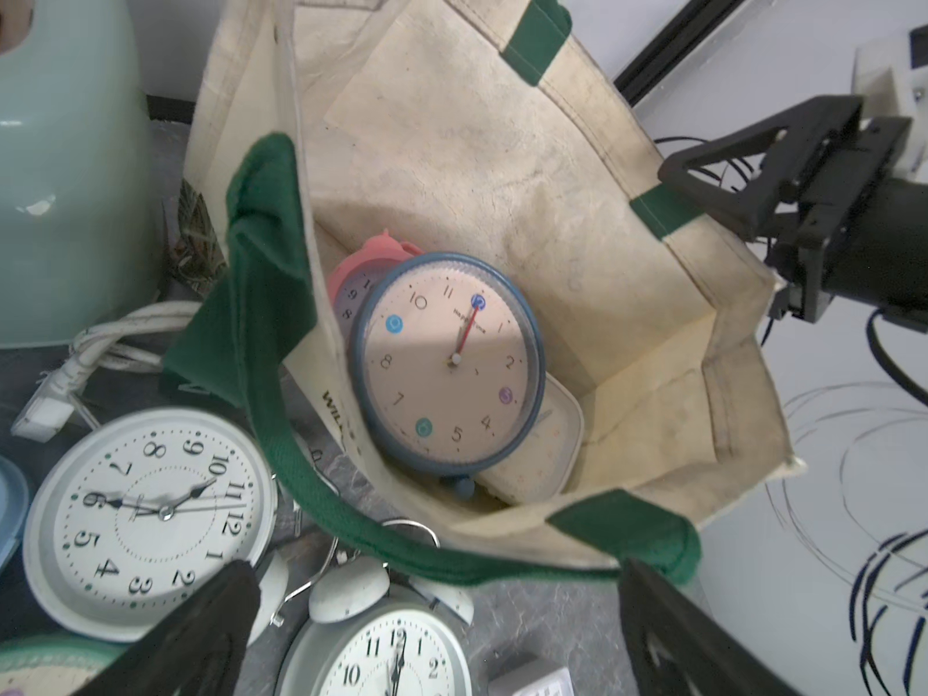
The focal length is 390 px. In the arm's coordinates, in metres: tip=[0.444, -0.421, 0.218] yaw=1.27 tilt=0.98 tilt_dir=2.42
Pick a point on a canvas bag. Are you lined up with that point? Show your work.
Canvas bag: pixel (451, 126)
Where the gripper would land if it went straight down: (278, 544)
Gap right in the image ≈ 0.055 m
Gap up in the image ≈ 0.253 m
Image right, in the arm's axes = (cos(yaw), sin(yaw)) = (cos(1.27), sin(1.27)) = (0.296, 0.955)
Image up, in the arm's axes = (-sin(yaw), cos(yaw)) = (-0.955, 0.296)
Move = gap right × image right + gap up × image up = 0.055 × (0.296, 0.955) + 0.253 × (-0.955, 0.296) = (-0.225, 0.127) m
Goal = tip + move = (0.444, -0.421) + (-0.225, 0.127) = (0.219, -0.294) m
Length of the move = √((-0.225)² + 0.127²) = 0.258 m
Lined up (within 0.02 m)? 0.258 ≥ 0.02, so no
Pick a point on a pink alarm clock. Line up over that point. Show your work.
Pink alarm clock: pixel (385, 253)
Where the gripper would land if it went straight down: (278, 544)
Gap right in the image ≈ 0.040 m
Gap up in the image ≈ 0.194 m
Image right, in the arm's axes = (cos(yaw), sin(yaw)) = (cos(1.27), sin(1.27)) = (0.296, 0.955)
Image up, in the arm's axes = (-sin(yaw), cos(yaw)) = (-0.955, 0.296)
Move = gap right × image right + gap up × image up = 0.040 × (0.296, 0.955) + 0.194 × (-0.955, 0.296) = (-0.173, 0.096) m
Goal = tip + move = (0.444, -0.421) + (-0.173, 0.096) = (0.271, -0.325) m
Length of the move = √((-0.173)² + 0.096²) = 0.198 m
Lined up already (within 0.02 m)? 0.198 ≥ 0.02, so no
